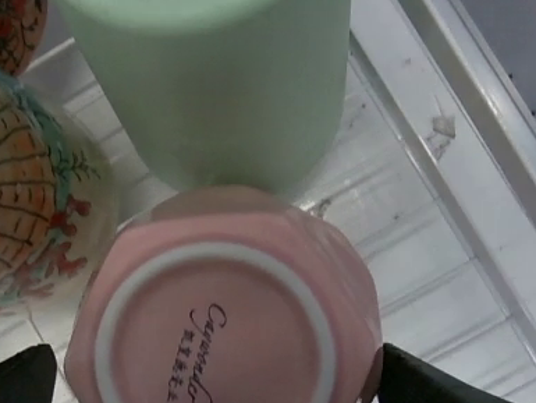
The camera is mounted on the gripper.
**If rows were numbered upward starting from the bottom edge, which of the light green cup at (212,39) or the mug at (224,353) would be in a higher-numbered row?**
the light green cup

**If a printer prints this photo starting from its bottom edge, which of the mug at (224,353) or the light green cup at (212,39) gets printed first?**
the mug

